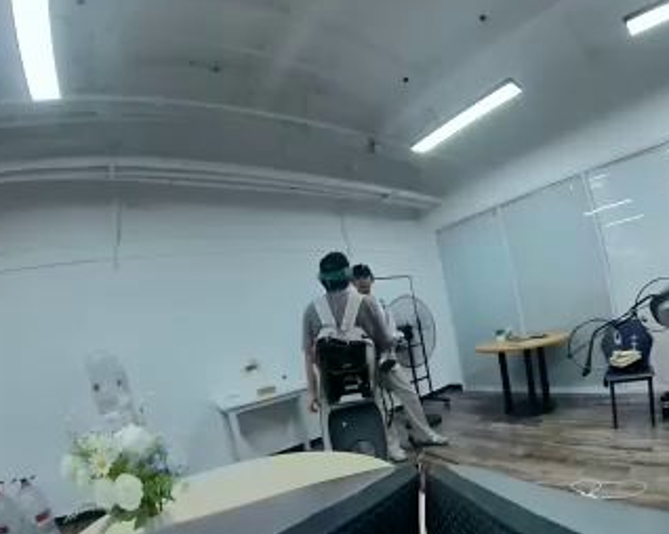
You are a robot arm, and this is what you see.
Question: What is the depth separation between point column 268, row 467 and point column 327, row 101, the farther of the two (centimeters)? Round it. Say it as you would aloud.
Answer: Two hundred fifty-four centimetres.

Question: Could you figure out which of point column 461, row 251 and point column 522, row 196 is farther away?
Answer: Point column 461, row 251.

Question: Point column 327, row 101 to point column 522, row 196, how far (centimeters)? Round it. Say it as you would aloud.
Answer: Two hundred forty-nine centimetres.

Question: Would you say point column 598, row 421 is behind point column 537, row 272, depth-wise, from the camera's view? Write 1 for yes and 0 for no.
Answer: 0

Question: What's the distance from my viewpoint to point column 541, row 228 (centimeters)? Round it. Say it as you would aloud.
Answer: Three hundred six centimetres.

